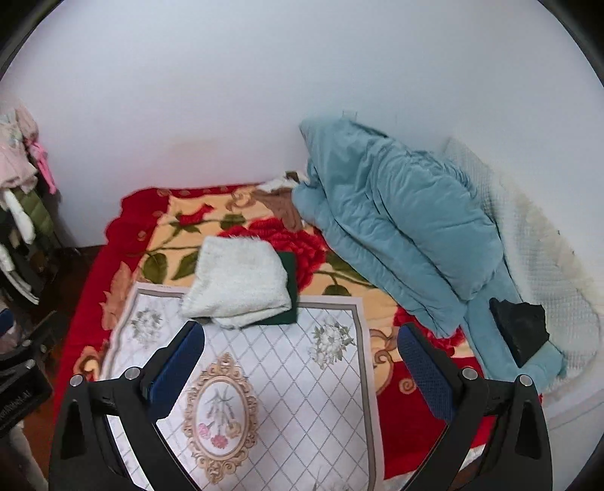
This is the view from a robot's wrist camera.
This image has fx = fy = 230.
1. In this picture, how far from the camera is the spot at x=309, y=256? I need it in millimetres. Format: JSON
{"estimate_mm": 1028}
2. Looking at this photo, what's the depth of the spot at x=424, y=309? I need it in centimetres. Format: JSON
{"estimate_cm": 81.1}
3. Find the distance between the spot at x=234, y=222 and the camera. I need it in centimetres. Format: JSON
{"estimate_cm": 115.0}
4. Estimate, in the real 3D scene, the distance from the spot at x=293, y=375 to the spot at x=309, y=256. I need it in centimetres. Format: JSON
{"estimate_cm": 52.6}
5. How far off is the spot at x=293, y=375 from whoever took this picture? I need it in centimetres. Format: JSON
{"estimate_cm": 66.3}
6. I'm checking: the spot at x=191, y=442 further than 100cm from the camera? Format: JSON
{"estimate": false}
